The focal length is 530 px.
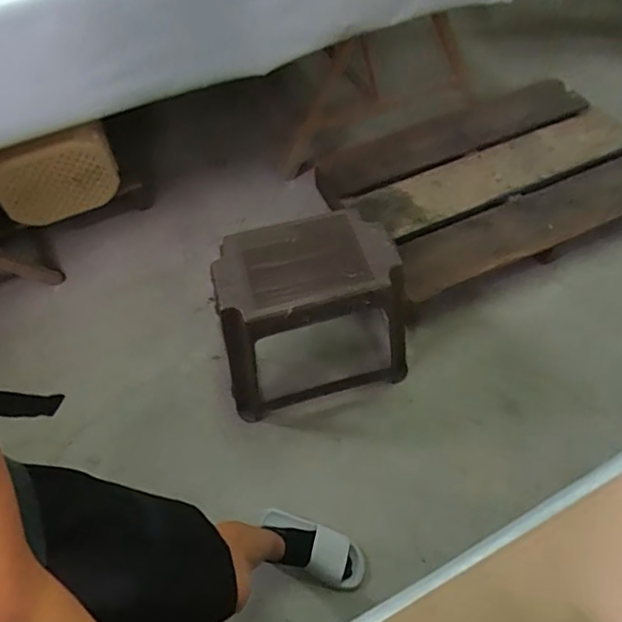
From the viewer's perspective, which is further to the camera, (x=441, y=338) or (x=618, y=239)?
(x=618, y=239)

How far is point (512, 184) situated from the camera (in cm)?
180.1

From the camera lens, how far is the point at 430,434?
1.316 metres

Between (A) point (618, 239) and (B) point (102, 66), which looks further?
(A) point (618, 239)

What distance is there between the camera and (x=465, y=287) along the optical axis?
4.987 ft

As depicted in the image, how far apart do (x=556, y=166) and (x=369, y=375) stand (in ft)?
3.729

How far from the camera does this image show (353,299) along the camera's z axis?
3.582 ft

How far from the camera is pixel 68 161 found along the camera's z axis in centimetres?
154.6

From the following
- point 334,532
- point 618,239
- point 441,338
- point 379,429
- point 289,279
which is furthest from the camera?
point 618,239

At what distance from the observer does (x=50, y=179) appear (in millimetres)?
1576

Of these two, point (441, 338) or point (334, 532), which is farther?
point (441, 338)

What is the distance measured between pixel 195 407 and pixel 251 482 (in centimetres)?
26.8

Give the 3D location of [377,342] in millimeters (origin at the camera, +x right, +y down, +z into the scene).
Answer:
(191, 91, 1507)

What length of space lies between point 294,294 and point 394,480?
21.02 inches

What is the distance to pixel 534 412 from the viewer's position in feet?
4.502

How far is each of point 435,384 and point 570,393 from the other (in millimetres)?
361

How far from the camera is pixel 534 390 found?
4.632ft

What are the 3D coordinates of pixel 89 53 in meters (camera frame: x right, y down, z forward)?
(-0.496, -0.576, 1.177)

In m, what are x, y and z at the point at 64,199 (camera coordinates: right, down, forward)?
(-0.758, -0.342, 1.620)

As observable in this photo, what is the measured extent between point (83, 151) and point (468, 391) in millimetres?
1280

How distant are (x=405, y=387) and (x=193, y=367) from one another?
0.607 m

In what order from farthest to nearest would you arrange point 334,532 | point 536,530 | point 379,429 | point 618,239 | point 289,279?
point 618,239 → point 379,429 → point 334,532 → point 289,279 → point 536,530

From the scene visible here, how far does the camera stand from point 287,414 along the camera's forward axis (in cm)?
136.7
